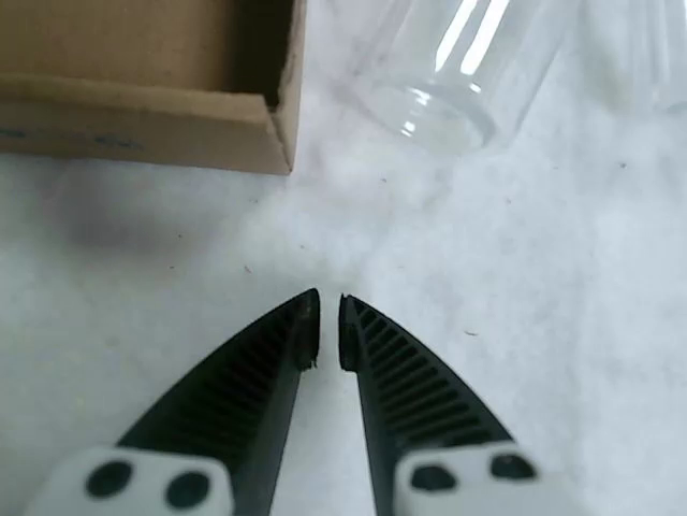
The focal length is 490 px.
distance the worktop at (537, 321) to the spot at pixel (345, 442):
7 centimeters
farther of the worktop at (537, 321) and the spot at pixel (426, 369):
the worktop at (537, 321)
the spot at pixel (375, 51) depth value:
16 centimeters
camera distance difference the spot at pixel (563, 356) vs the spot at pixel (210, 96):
6 centimeters
